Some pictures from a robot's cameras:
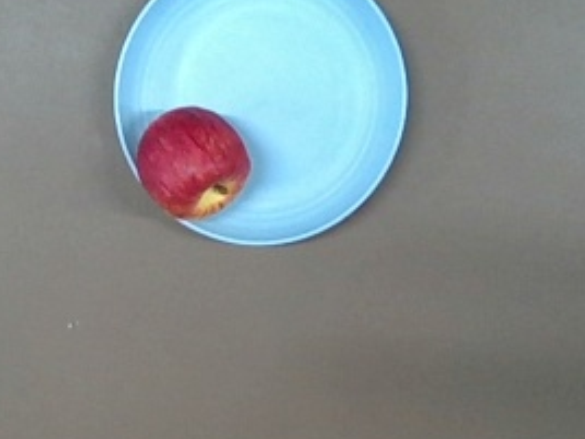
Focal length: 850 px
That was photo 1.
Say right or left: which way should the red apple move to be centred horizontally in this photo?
Right

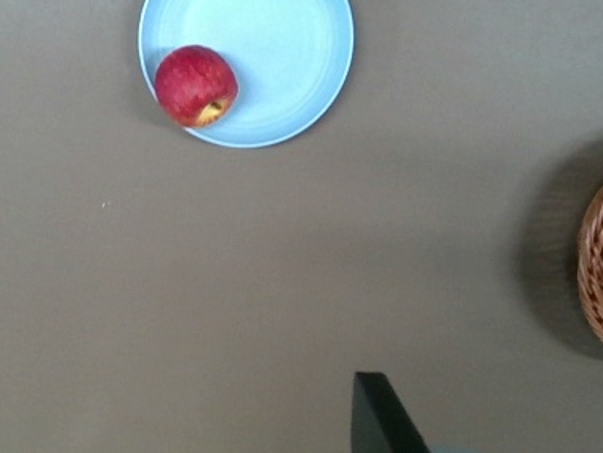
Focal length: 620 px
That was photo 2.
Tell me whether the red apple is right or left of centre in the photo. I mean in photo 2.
Left

